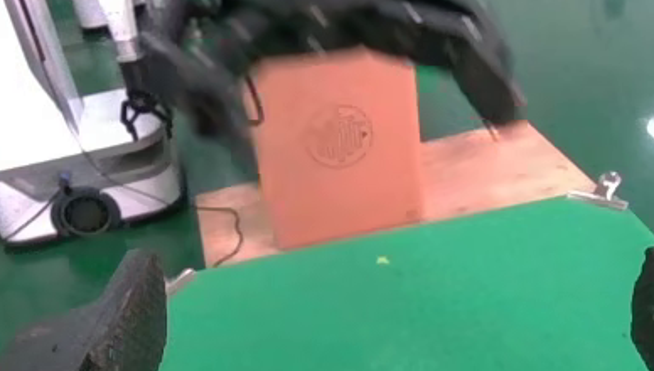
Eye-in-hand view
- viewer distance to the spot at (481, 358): 0.70m
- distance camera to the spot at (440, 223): 0.90m
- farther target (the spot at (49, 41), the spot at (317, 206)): the spot at (49, 41)
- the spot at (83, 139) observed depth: 2.13m
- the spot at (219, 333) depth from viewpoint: 0.76m
